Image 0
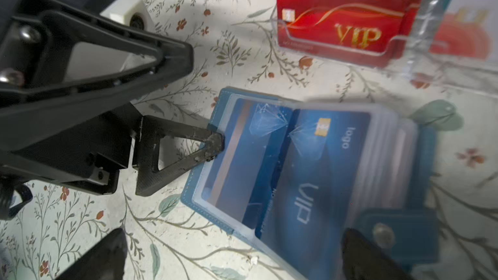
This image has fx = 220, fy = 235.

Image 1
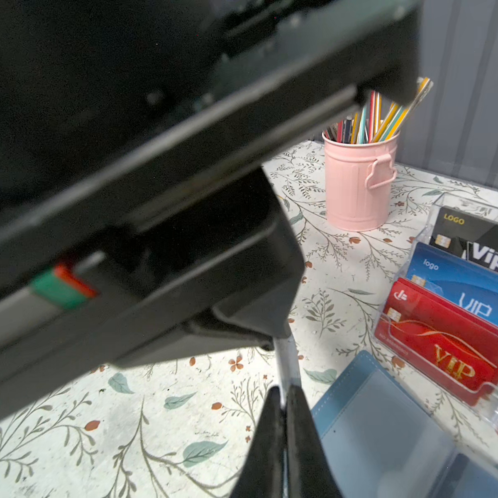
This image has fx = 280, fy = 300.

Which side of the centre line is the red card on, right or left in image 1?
right

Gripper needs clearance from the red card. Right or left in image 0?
left

